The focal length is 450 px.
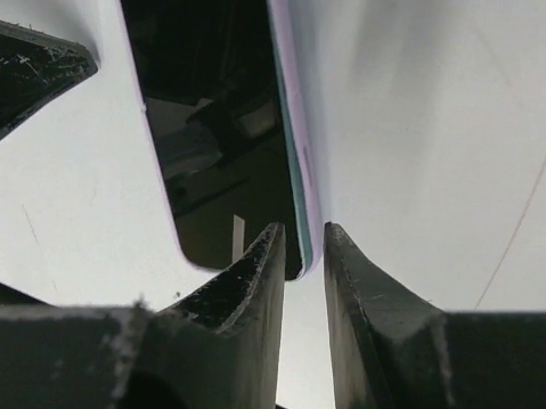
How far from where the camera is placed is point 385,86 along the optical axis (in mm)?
169

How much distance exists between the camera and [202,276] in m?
0.251

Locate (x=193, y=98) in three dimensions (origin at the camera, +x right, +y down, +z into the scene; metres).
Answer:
(-0.035, -0.047, 0.195)

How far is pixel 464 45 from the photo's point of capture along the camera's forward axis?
0.152 metres

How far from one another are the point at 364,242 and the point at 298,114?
0.065m

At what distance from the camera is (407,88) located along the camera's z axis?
0.167 meters

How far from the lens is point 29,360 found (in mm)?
34

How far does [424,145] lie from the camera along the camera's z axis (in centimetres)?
17.3

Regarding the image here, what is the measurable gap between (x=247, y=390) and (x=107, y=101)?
0.197m

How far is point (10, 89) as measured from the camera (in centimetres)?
18.8

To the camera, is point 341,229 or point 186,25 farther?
point 186,25

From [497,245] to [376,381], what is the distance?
0.491 ft

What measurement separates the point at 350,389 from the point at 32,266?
294 millimetres

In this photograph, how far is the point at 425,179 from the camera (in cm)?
17.8

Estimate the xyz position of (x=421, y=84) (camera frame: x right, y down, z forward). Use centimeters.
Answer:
(5.6, -4.6, 16.4)

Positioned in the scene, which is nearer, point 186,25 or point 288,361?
point 186,25

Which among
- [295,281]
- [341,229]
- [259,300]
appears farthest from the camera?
[295,281]

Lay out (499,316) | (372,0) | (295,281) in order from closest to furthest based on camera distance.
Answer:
(499,316)
(372,0)
(295,281)

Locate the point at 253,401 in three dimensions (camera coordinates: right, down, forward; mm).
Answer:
(-3, 31, 73)

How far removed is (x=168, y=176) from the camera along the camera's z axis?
0.719 feet

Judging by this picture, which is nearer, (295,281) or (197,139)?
(197,139)

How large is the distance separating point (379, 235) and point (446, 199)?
34 millimetres

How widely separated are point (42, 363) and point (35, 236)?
0.293m
